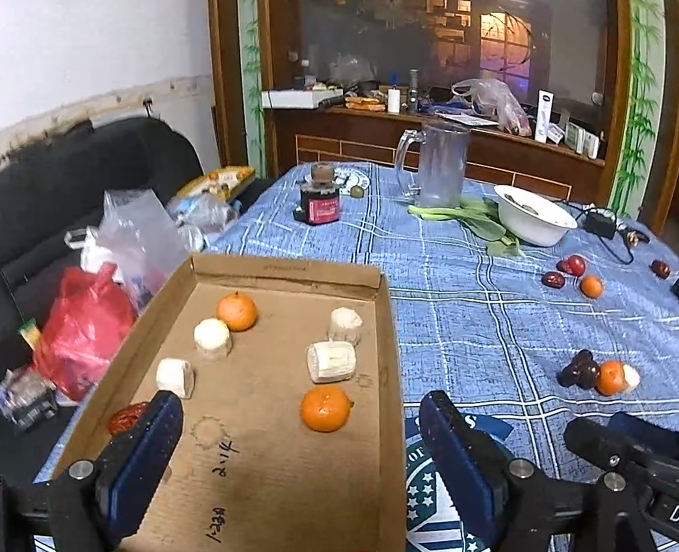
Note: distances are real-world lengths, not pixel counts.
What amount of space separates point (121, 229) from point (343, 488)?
2.221 ft

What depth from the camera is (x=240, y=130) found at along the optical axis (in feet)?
4.85

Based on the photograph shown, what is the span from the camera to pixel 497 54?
961 millimetres

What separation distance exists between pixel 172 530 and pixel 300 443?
0.11 m

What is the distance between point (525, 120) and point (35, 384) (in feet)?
4.94

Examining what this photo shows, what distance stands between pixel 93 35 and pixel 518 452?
5.271 feet

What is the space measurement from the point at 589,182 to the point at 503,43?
0.53 meters

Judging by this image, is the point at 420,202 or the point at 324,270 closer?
the point at 324,270

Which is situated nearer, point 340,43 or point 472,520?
point 472,520

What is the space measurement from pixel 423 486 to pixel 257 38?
1.57 m

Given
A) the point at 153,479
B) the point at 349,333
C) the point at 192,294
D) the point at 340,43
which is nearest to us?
the point at 153,479

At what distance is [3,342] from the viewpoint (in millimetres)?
580

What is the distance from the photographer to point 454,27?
0.97 meters

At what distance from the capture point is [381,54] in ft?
3.76

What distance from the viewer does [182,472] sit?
0.19 m

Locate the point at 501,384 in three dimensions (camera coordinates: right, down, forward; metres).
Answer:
(0.145, 0.092, 0.281)

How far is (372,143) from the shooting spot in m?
1.14

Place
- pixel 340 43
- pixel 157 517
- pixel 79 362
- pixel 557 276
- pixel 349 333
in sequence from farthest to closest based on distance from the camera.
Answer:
pixel 340 43 → pixel 79 362 → pixel 557 276 → pixel 349 333 → pixel 157 517

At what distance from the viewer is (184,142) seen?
1.22 m

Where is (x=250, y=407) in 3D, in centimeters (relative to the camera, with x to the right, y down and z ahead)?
(-6.5, 9.7, 24.7)

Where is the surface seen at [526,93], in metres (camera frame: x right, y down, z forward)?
(0.652, -0.624, 0.991)

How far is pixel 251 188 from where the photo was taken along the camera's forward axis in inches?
49.85
